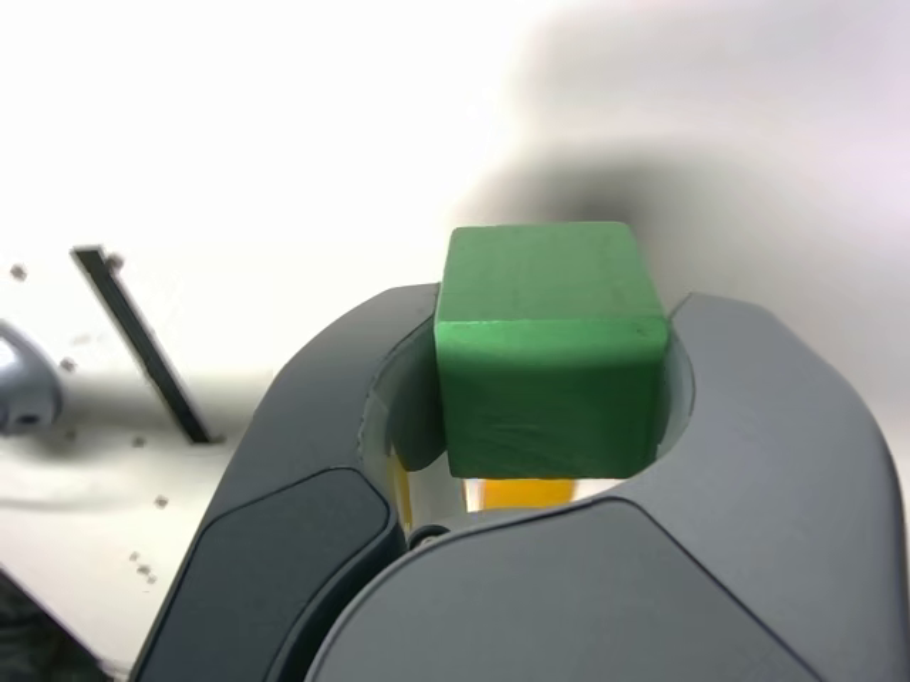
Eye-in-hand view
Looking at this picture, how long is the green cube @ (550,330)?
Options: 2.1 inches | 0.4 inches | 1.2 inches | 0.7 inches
2.1 inches
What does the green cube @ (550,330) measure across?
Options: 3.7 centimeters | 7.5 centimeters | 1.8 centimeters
3.7 centimeters
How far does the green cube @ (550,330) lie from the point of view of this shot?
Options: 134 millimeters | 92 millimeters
92 millimeters
